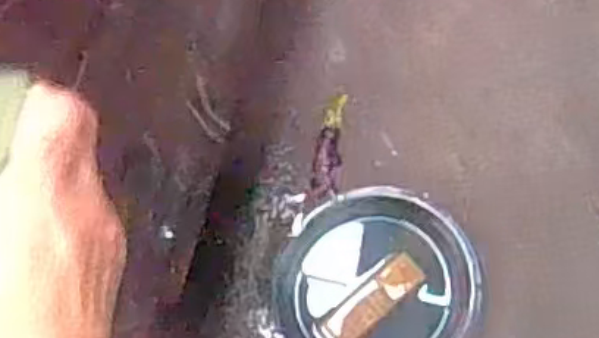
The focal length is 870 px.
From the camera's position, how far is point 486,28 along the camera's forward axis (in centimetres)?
133.2

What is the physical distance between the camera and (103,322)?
40.1cm

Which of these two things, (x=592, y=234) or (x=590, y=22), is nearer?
(x=592, y=234)

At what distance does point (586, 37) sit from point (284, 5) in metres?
0.508

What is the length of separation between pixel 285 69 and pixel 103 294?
38.77 inches

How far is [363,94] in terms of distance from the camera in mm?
1361

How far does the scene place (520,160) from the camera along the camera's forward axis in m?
1.293

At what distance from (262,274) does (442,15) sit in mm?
486

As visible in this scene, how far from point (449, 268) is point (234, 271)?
1.156ft

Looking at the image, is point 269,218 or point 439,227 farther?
point 269,218

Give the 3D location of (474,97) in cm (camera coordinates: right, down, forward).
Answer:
(27.1, -11.0, 133.0)

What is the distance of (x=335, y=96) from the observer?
1358mm

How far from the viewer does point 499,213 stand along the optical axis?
1.303m

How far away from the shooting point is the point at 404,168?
1350 millimetres

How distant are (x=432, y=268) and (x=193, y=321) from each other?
1.186 feet

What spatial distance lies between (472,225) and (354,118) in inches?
9.68

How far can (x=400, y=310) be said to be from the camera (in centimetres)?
120.9

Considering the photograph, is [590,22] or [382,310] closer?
[382,310]

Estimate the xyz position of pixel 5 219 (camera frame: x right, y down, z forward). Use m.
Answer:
(-0.126, 0.022, 0.385)

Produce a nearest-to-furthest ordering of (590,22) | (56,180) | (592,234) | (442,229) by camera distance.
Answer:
1. (56,180)
2. (442,229)
3. (592,234)
4. (590,22)

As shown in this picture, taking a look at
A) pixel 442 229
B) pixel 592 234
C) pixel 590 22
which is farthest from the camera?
pixel 590 22

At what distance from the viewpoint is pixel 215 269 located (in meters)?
1.311

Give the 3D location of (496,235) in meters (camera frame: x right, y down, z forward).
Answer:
(0.301, 0.102, 1.313)
